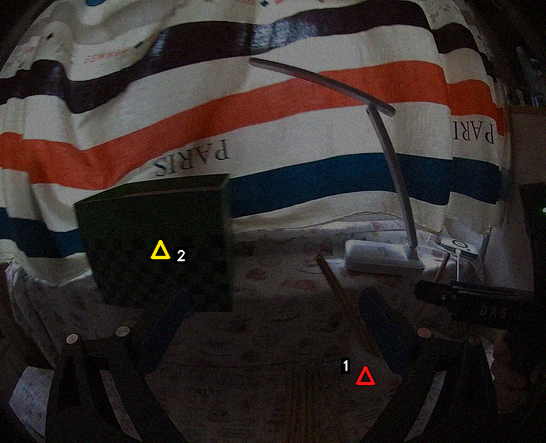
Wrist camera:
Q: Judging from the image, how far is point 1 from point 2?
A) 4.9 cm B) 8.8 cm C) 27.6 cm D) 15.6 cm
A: C)
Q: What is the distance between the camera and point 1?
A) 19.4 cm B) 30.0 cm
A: A)
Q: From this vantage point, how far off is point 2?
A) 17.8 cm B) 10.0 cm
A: A)
